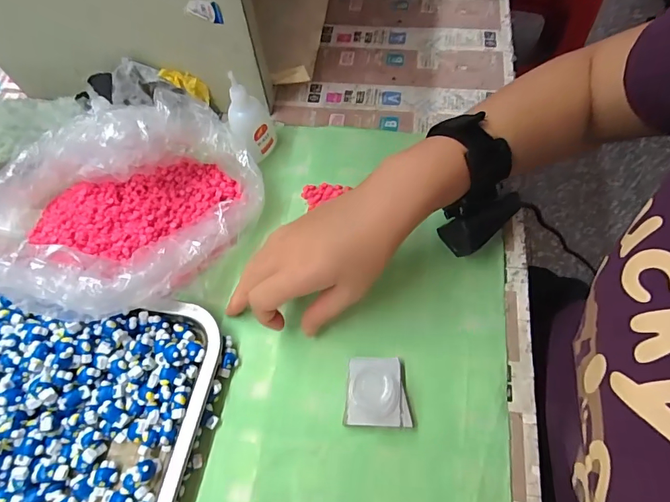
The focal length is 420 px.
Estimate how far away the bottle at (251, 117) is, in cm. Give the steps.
Endpoints: (227, 75), (276, 140)
True size: about 7.5 cm
Size in pixels = sqrt((276 - 227)^2 + (140 - 75)^2) = 81 px
Distance from the camera = focal length * true size / size in pixels = 420 * 7.5 / 81 = 38.9 cm
